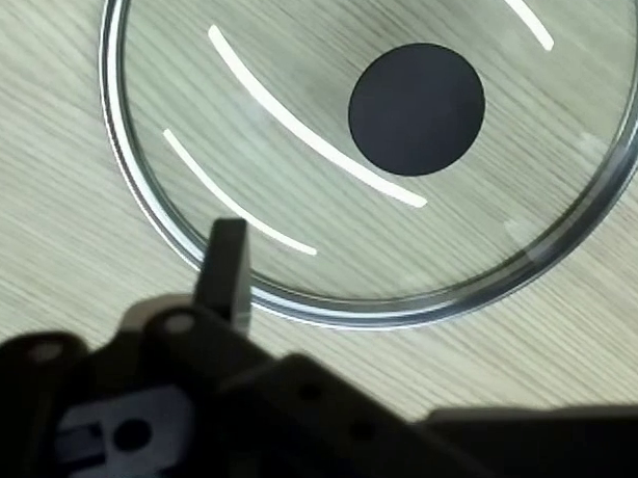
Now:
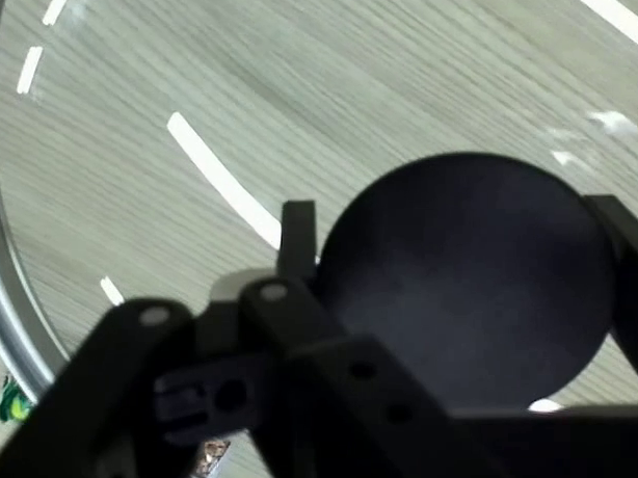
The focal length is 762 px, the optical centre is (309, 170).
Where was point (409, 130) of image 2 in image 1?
[474, 198]
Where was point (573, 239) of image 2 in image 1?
moved
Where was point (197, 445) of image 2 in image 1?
on the gripper
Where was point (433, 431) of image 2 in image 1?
on the gripper
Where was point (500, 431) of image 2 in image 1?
on the gripper
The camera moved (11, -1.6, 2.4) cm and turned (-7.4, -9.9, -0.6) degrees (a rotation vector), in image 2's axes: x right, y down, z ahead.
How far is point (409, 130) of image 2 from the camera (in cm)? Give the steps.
Match in image 1: (474, 198)
Lens distortion: small
With the camera's turn undone = (474, 198) rotated by (7.4, 9.9, 0.6) degrees = (620, 100)
Shift in x = 620 - 409 = 211 px
Pixels from centre = 620 - 309 = 311 px
Depth = (focal length * move right - pixels from centre * move ahead) / shift = (762 * 11 - 311 * 2.4) / 211 = (8382 - 746.4) / 211 = 7635.6 / 211 = 36.2 cm
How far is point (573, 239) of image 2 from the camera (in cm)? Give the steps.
Match in image 1: it moved, so can't triangulate
Depth by eye ~ 13.9 cm
